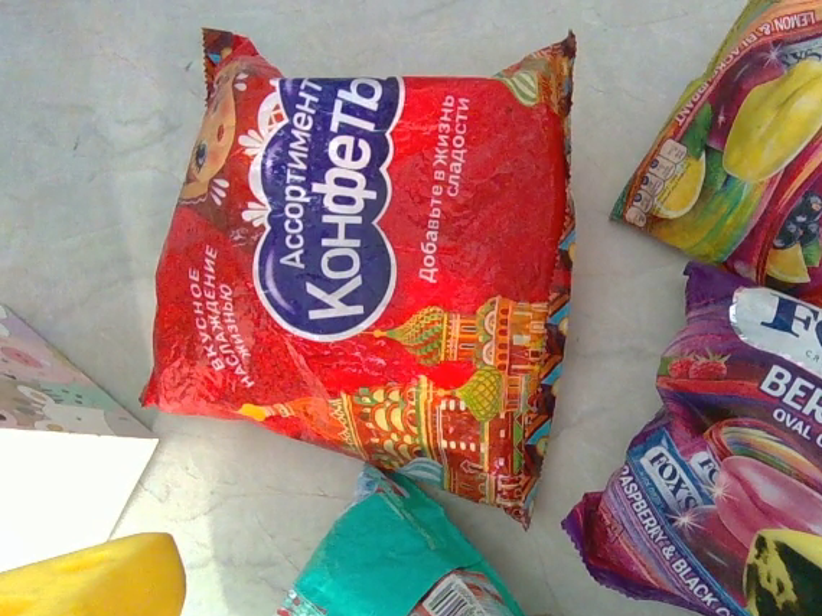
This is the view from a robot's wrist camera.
Question: Approach-axis distance from fingertips to the red bag at (375, 273), please. Answer in inches.
Answer: 6.4 in

Question: Is the tool tip left of the paper bag at (58, 447)?
Answer: No

Question: What two moves in the plane at right angles to the fingers would put the TCP in line with the fruit packet at (765, 144)? Answer in inches.
Answer: 4.8 in right / 1.8 in up

Question: By how much, and which way, is the red bag at (375, 273) off to the side of the gripper? Answer in inches.
Answer: 1.4 in left

